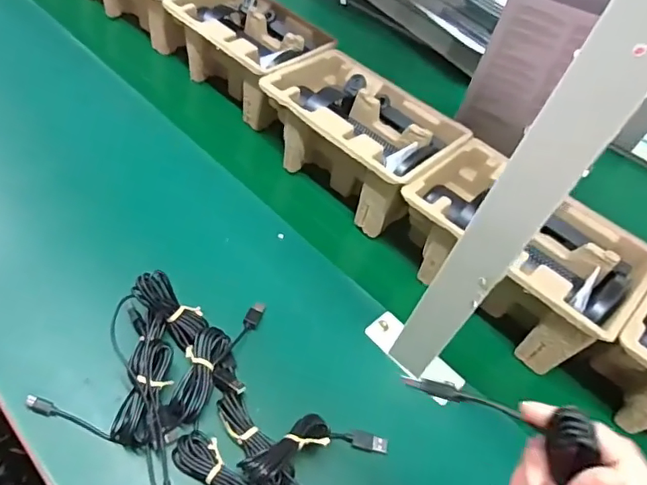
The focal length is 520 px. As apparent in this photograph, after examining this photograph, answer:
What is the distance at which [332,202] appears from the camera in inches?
26.48

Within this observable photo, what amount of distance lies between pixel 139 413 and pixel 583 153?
373mm

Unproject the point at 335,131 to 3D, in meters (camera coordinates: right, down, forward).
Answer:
(0.009, -0.126, 0.588)

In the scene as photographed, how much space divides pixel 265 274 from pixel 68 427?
0.25 meters

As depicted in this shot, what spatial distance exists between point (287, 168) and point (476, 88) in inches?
10.72

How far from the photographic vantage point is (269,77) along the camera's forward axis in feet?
2.06

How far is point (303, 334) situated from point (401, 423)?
0.410 feet

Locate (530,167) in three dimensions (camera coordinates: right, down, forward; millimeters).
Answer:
(123, -47, 337)

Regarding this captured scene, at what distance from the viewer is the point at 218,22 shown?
26.76 inches

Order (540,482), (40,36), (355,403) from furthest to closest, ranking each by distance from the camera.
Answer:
(40,36) → (355,403) → (540,482)

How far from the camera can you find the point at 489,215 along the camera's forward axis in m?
0.37

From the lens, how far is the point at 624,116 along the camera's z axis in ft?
0.95

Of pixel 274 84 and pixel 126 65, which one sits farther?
pixel 126 65

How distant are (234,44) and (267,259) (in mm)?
291

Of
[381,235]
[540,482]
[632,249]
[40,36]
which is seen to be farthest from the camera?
[40,36]

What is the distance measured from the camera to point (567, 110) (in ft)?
1.00

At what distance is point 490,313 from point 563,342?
0.309 ft

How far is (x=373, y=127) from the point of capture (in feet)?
2.16

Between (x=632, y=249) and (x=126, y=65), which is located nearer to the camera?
(x=632, y=249)

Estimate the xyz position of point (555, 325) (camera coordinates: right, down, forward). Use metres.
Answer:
(0.208, 0.075, 0.520)

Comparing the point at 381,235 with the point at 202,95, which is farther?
the point at 202,95

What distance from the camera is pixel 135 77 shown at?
2.793ft

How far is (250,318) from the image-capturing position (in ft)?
1.75
